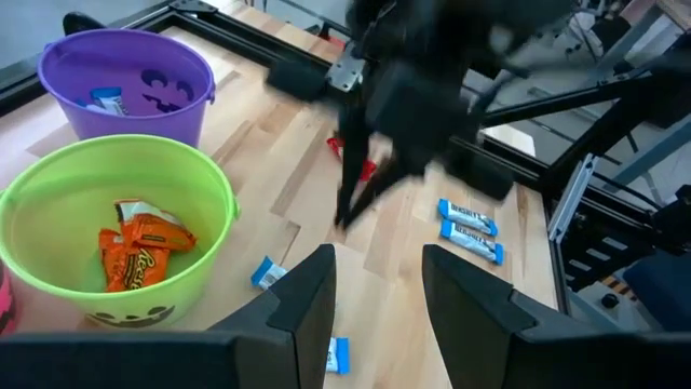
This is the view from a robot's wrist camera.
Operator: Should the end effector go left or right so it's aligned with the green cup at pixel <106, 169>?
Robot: left
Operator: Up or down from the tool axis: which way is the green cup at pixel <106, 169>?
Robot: down
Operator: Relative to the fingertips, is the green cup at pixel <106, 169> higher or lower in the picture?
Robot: higher
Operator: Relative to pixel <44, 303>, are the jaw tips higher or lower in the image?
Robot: higher
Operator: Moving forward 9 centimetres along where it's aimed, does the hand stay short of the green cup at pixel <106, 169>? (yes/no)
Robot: yes
